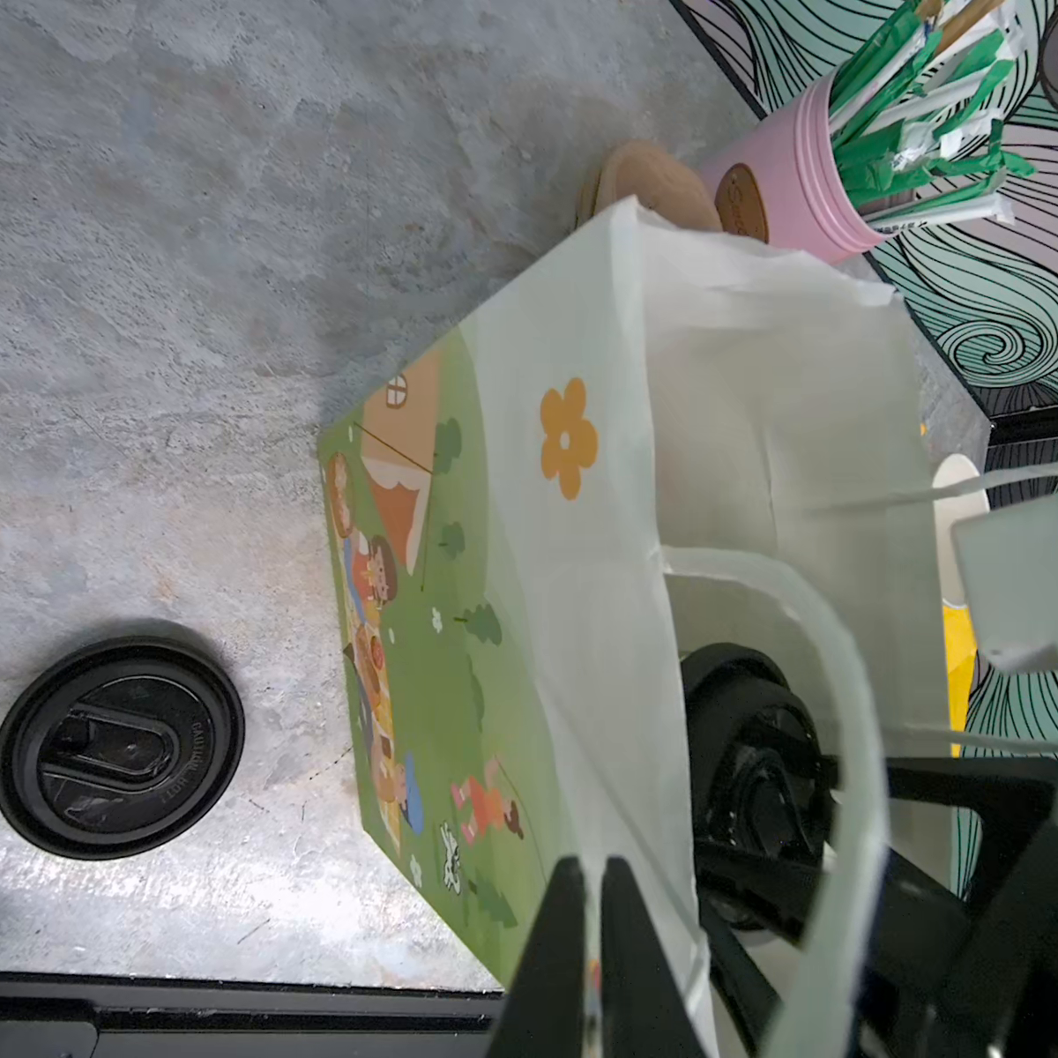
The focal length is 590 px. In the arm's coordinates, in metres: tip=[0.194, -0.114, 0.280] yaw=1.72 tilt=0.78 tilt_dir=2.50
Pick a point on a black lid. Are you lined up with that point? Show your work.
Black lid: at (119, 743)
Going straight down, the gripper lands at: (289, 673)
Error right in the image ≈ -0.070 m
Error up in the image ≈ -0.020 m
Image right, in the arm's axes = (cos(yaw), sin(yaw)) = (cos(1.72), sin(1.72)) = (-0.149, 0.989)
Image up, in the arm's axes = (-sin(yaw), cos(yaw)) = (-0.989, -0.149)
Move = error right × image right + error up × image up = -0.070 × (-0.149, 0.989) + (-0.020) × (-0.989, -0.149) = (0.030, -0.066) m
Target = tip + move = (0.194, -0.114) + (0.030, -0.066) = (0.224, -0.180) m
Length of the move = √(0.030² + (-0.066)²) = 0.072 m
Lined up (within 0.02 m)? 0.072 ≥ 0.02, so no
